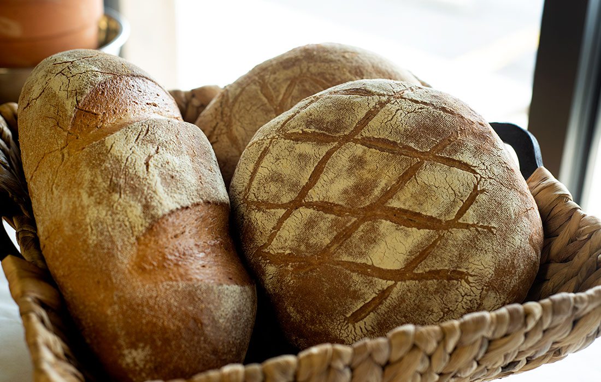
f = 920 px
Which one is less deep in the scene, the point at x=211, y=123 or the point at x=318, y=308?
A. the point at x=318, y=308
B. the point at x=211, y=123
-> A
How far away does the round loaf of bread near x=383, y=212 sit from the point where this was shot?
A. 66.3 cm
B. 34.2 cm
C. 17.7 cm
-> A
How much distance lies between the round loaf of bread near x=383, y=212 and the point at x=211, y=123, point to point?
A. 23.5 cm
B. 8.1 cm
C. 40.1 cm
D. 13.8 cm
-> A
